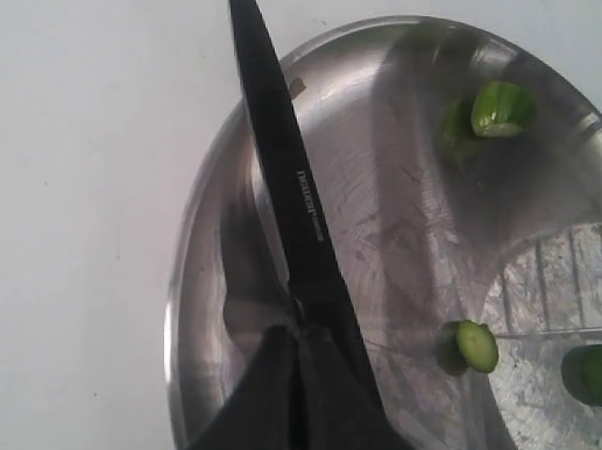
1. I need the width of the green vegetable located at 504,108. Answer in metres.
To fit around the green vegetable located at 504,108, the fingers should spread 0.028 m.
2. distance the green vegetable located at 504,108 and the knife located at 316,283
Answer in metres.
Going straight from the green vegetable located at 504,108 to the knife located at 316,283 covers 0.145 m.
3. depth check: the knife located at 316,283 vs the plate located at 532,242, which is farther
In terms of distance to the camera, between the knife located at 316,283 and the plate located at 532,242 the larger belongs to the plate.
